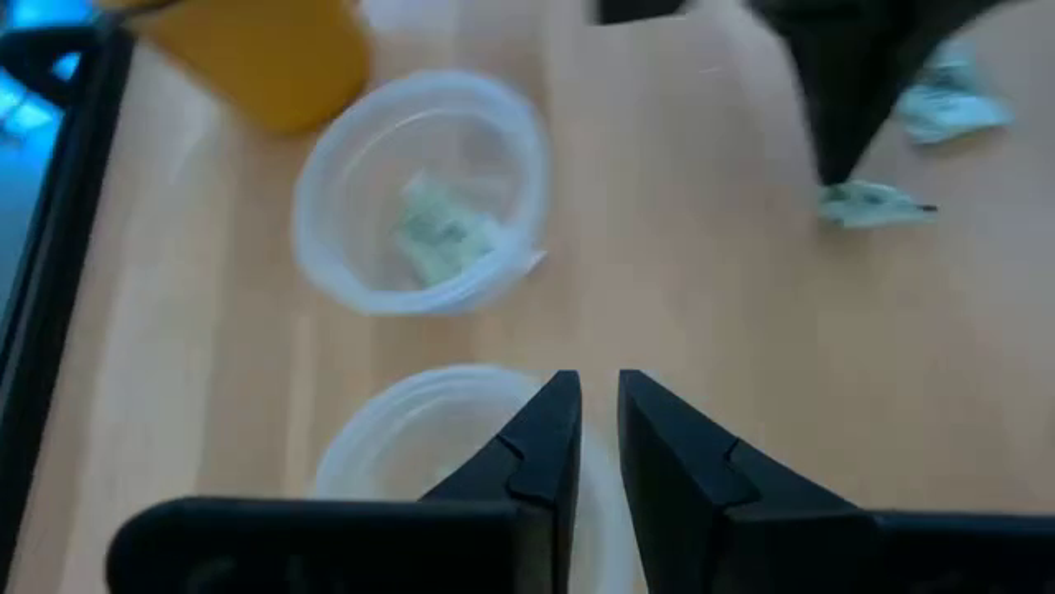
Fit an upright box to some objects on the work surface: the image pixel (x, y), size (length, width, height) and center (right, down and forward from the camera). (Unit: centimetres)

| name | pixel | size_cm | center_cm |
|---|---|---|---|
| clear plastic container | [485, 142] | [10.7, 10.2, 4.8] | [-3.9, -3.8, 23.3] |

